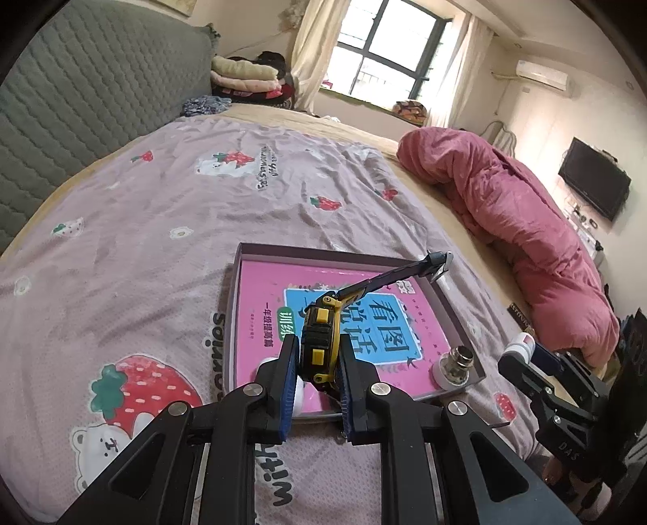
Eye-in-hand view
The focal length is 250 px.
Compare the spot at 415,157 with the spot at 213,377: which one is closer to the camera?
the spot at 213,377
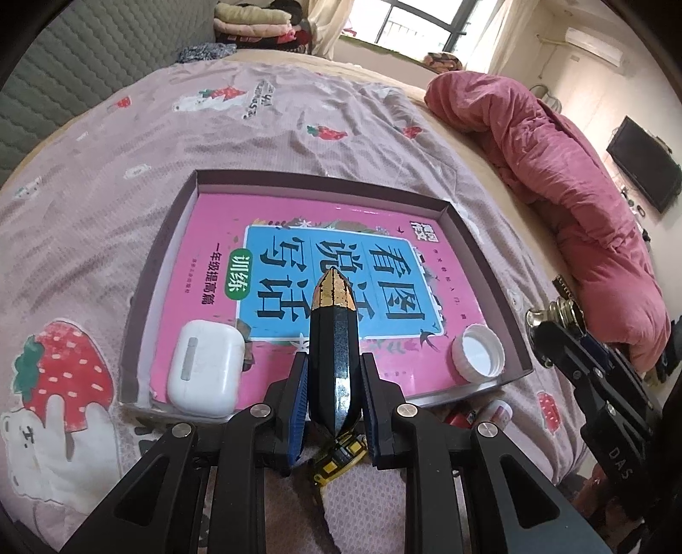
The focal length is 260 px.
Compare the spot at 369,111 with the spot at 408,433: which one is closer to the camera?
the spot at 408,433
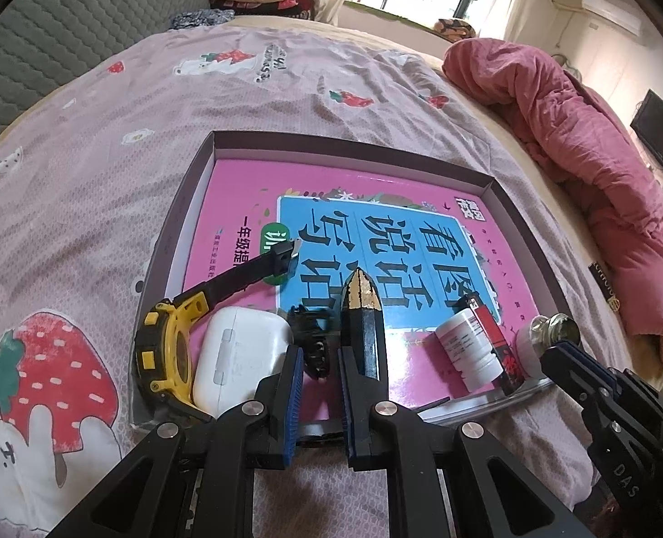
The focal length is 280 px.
Compare the spot at 90,296 with the spot at 257,222: which one is closer to the camera?
the spot at 90,296
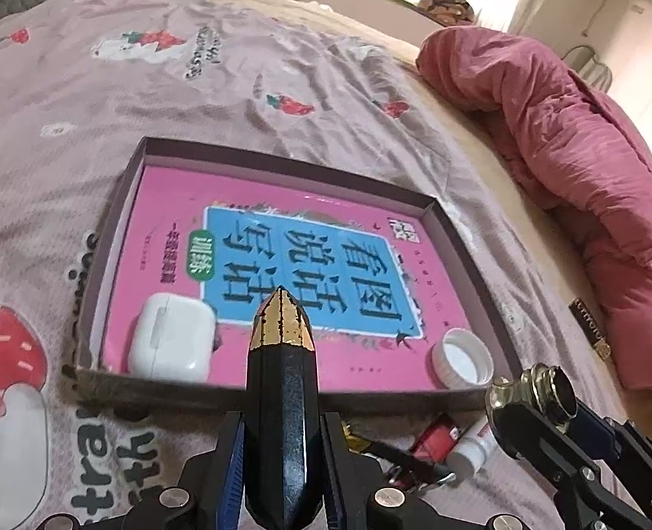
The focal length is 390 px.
Compare the spot at 270,460 with the spot at 324,199: which one is closer to the camera?
the spot at 270,460
